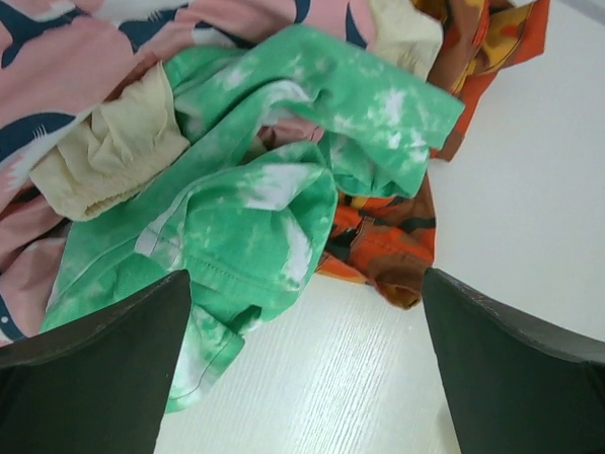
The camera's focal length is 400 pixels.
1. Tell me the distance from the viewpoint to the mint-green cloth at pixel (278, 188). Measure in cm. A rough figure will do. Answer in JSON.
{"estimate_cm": 23}
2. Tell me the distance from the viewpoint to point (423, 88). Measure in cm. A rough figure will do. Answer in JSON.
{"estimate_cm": 27}
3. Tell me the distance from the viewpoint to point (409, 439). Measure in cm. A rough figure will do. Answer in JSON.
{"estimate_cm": 39}
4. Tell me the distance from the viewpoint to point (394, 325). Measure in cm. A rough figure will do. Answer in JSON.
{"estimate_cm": 40}
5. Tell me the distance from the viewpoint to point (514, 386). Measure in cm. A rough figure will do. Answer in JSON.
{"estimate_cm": 8}
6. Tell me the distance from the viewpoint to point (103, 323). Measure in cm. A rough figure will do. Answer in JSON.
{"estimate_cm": 9}
